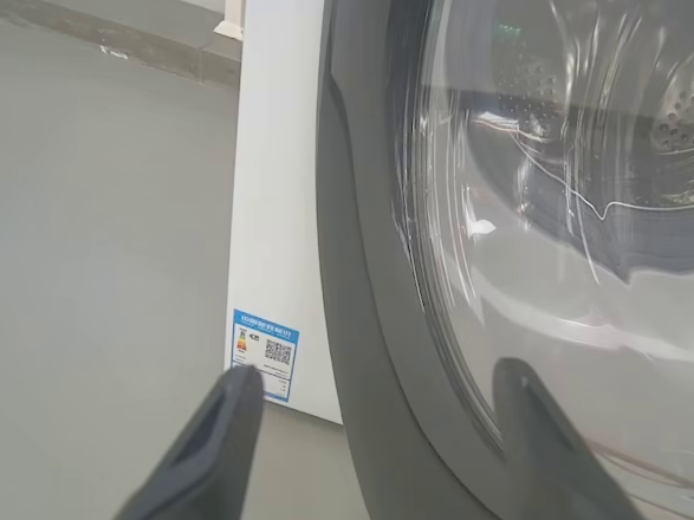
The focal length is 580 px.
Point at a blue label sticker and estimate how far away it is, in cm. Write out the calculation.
Position in the image: (266, 343)
Edge pixels: (231, 351), (294, 361)
Size in the image = √((294 − 231)² + (361 − 351)²) = 64 px
Actual size ≈ 6.1 cm
Depth = focal length × actual size ÷ size in the image = 580 × 6.1 ÷ 64 = 55.3 cm
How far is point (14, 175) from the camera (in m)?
0.800
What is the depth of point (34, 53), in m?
1.089
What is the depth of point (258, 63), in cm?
39.9
